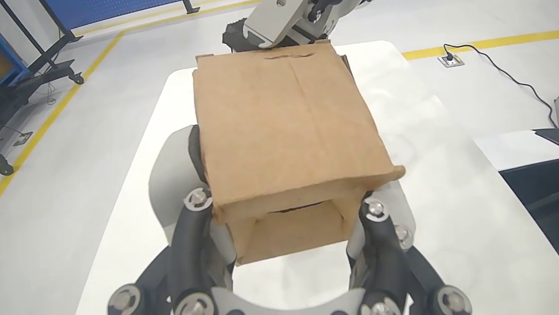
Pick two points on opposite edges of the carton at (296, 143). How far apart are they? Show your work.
True span ~ 7.1 cm
Edge pixels: (203, 165), (375, 126)
Apparent span = sqrt((375 - 203)**2 + (165 - 126)**2) = 176 px
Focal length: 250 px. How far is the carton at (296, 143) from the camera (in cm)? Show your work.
Distance from the camera = focal length * true span / apparent span = 250 * 7.1 / 176 = 10.1 cm
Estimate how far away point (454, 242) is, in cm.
30.0
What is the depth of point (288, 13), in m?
0.136
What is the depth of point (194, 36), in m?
2.317
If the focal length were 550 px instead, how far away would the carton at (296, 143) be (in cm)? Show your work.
Distance from the camera = focal length * true span / apparent span = 550 * 7.1 / 176 = 22.2 cm
